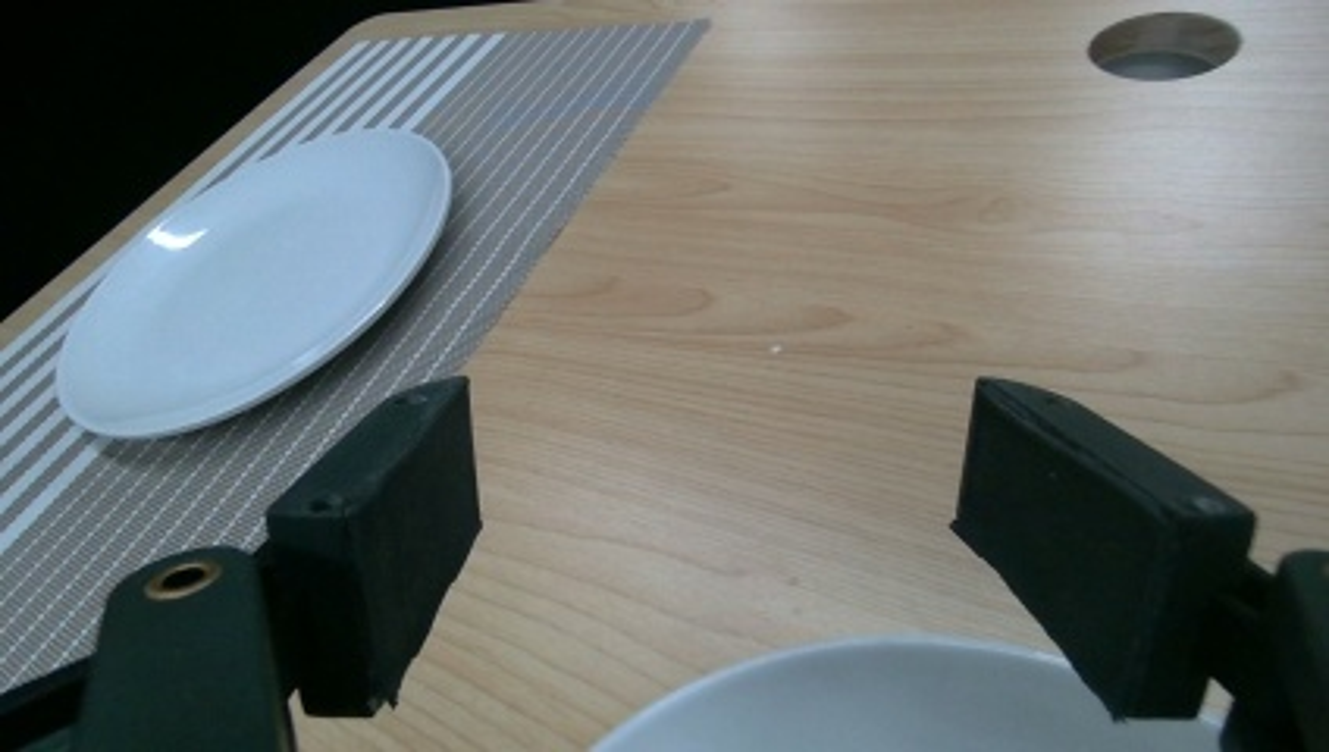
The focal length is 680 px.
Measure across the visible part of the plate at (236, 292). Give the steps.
Physical size ≈ 19.7 cm
Opposite edges: (60, 402), (447, 165)
Size in the image = √((447 - 60)² + (402 - 165)²) = 454 px
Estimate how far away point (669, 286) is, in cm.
26.1
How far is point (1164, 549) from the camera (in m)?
0.063
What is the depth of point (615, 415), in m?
0.229
